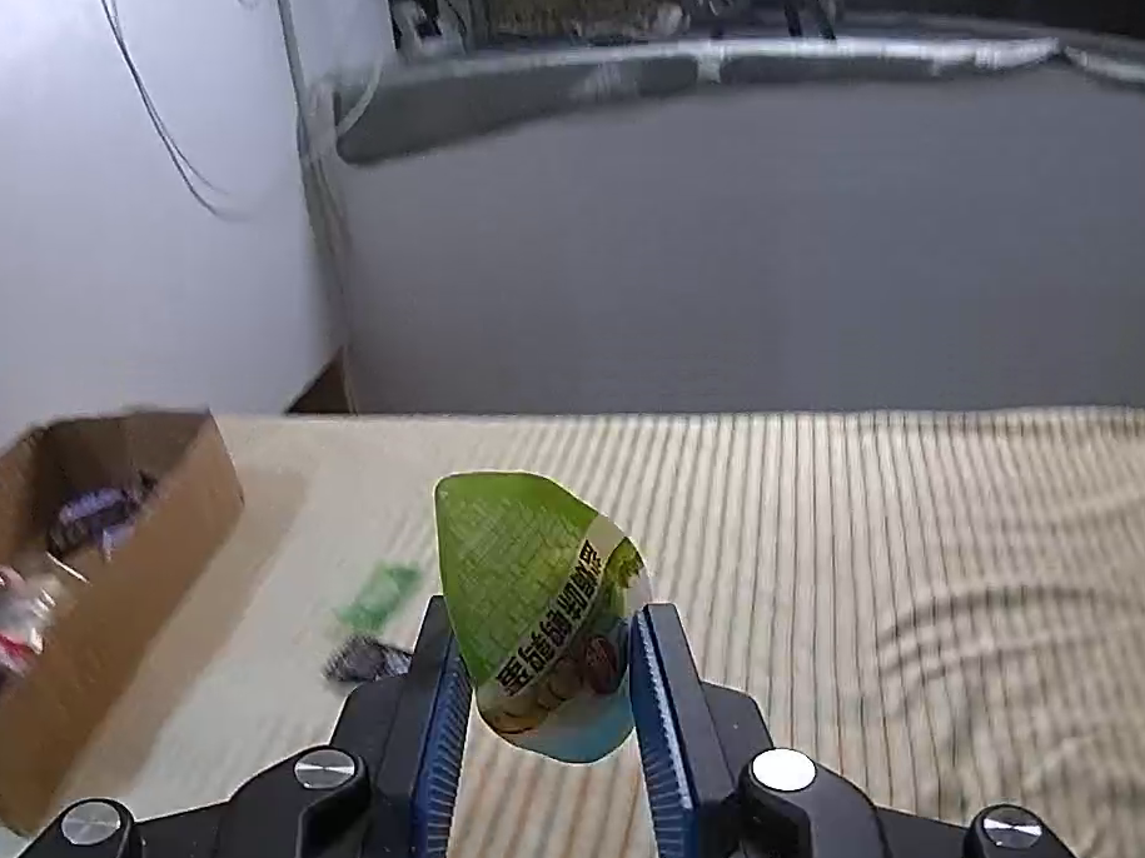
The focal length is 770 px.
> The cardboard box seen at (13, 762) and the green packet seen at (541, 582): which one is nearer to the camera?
green packet
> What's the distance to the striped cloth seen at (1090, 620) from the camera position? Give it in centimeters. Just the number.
27.0
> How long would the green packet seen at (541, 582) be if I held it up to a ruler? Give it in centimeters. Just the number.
4.6
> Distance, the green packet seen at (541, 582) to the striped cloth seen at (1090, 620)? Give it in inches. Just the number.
11.6
